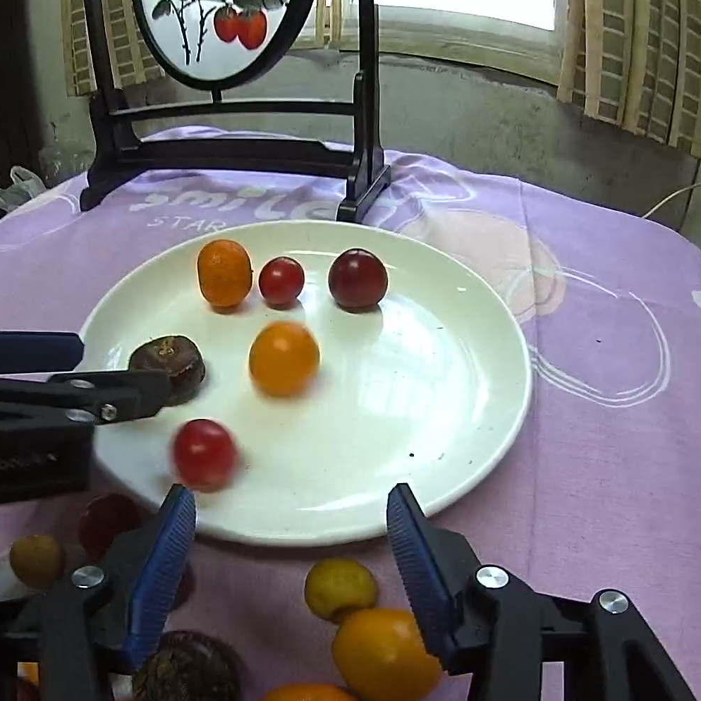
With the gripper opened to 1.9 cm, will the blurred red tomato fit between the fingers? (Y/N)
N
What's the camera's distance to the white plate?
20.4 cm
From the camera's point of view, is the blurred red tomato or the blurred orange fruit at <283, 358> farther away?
The blurred orange fruit
What distance is there between the blurred orange fruit at <283, 358> and the brown fruit at <185, 683>?
15.6 cm
Camera-to-brown fruit at <185, 683> range?
12.2 cm
